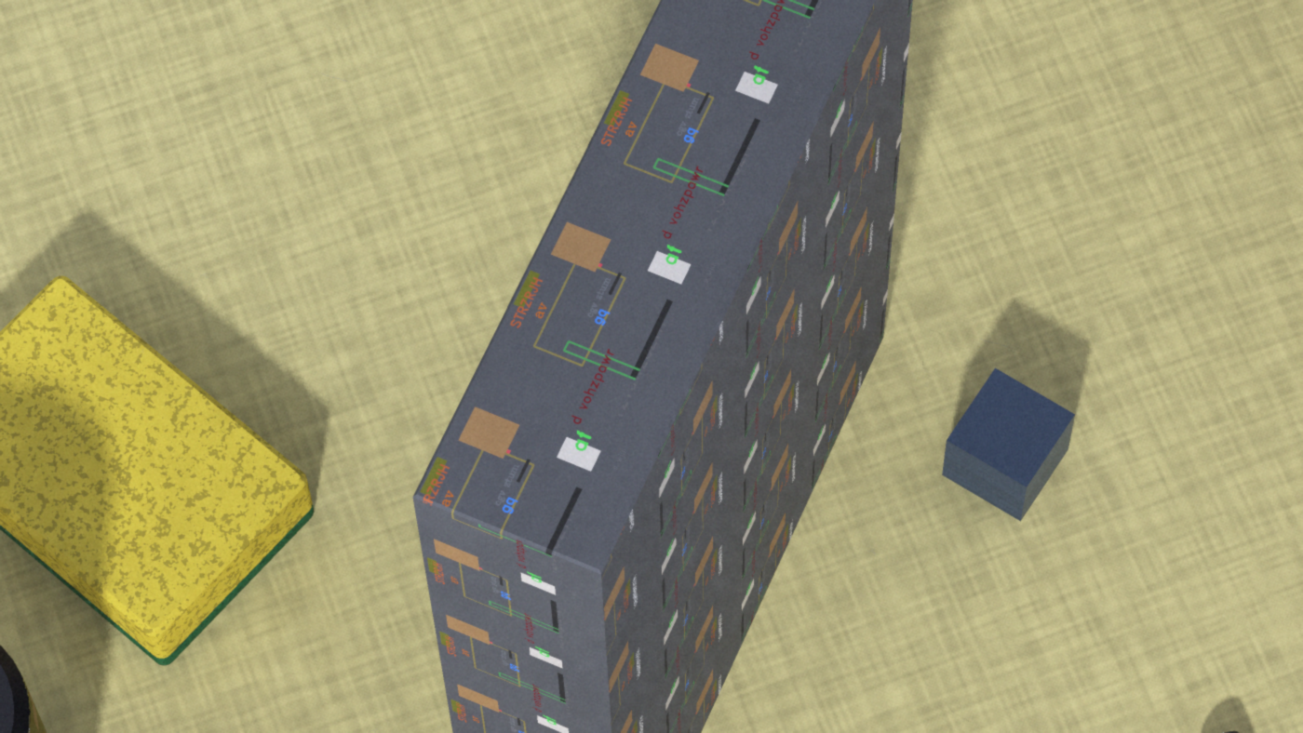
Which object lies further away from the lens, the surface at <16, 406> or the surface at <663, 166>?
The surface at <16, 406>
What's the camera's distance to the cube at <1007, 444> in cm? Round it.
About 142 centimeters
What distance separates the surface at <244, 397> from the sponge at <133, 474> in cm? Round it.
About 6 centimeters
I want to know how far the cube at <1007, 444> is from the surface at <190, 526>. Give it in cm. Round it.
About 26 centimeters
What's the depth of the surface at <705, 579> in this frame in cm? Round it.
About 130 centimeters
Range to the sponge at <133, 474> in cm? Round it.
About 142 centimeters
